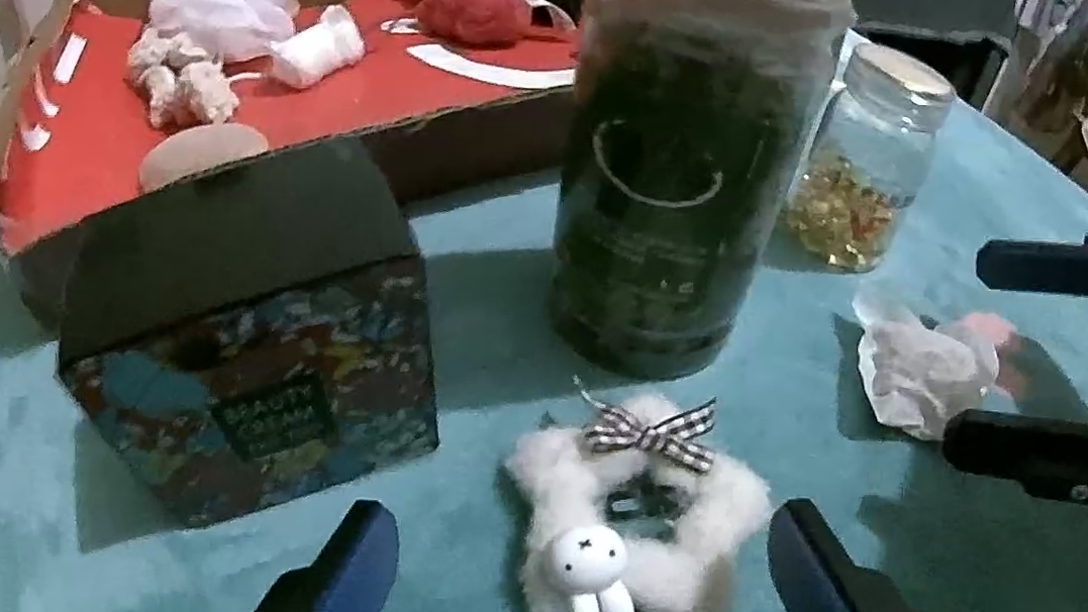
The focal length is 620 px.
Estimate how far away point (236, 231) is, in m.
0.095
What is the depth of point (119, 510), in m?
0.119
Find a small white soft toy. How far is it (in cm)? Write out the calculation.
Location: (588, 561)
Edges: (565, 592), (626, 568)
Apparent span = √((626 - 565)² + (592 - 568)²) = 66 px
Physical span ≈ 1.3 cm
Distance = focal length × physical span / apparent span = 620 × 1.3 / 66 = 12.2 cm
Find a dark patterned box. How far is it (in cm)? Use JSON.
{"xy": [245, 314], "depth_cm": 8.8}
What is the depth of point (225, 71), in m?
0.259
